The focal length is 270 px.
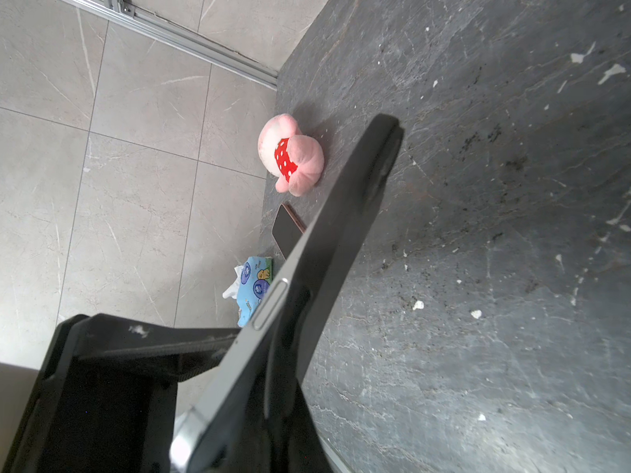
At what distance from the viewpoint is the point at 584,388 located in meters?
0.179

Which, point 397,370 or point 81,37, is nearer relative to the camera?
point 397,370

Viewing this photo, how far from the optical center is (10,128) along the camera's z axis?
474mm

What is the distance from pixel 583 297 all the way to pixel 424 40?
273 mm

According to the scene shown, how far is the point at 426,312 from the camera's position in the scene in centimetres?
26.6

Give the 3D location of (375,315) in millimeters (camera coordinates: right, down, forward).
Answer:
(66, 85, 317)

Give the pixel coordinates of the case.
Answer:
(356, 204)

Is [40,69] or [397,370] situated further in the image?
[40,69]

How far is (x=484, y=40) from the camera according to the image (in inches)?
10.18

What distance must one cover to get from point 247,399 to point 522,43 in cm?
30.3

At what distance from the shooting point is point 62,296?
0.514 m

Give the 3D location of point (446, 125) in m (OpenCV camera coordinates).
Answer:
(0.124, -0.100, 0.278)

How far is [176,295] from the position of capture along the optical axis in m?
0.639

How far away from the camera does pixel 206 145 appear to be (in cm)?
68.9

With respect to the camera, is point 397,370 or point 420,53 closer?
point 397,370

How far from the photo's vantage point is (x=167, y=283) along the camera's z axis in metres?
0.630

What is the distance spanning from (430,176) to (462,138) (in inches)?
1.57

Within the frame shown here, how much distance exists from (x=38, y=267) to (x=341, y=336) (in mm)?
648
